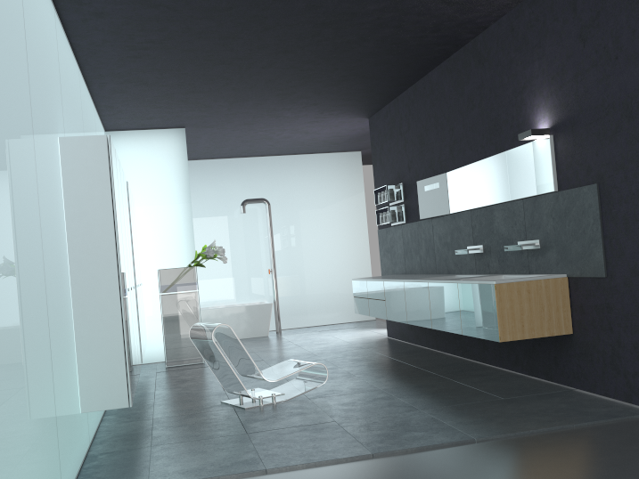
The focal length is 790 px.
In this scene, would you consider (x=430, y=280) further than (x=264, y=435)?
Yes

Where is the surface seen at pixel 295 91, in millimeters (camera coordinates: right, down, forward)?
(-331, -2059, 11007)

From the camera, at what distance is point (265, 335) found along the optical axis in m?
15.8

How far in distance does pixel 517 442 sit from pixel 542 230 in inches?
105

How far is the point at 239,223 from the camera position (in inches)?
669

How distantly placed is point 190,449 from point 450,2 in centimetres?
475

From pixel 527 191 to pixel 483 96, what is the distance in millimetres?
1509

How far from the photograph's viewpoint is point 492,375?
8536 mm

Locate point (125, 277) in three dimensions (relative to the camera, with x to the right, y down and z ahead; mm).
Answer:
(-1713, 335, 7049)

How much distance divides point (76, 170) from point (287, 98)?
5.43 m

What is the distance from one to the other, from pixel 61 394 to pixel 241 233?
11.7 metres

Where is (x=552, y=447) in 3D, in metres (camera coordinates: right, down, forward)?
(1.61, 1.44, 5.39)

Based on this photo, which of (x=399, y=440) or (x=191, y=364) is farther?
(x=191, y=364)

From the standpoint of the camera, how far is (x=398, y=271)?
12528mm

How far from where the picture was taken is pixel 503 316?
712 cm

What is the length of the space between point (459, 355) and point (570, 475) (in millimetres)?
5541

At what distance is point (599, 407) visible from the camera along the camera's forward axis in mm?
6434

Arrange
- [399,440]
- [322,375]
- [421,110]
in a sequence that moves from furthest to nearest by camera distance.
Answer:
[421,110] > [322,375] > [399,440]

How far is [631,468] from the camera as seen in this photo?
186 inches

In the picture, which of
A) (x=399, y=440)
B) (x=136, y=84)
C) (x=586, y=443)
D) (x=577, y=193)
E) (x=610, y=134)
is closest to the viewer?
(x=586, y=443)

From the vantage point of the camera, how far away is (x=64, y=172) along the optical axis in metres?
6.41

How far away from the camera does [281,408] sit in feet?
25.4

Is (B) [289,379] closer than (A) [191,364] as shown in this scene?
Yes
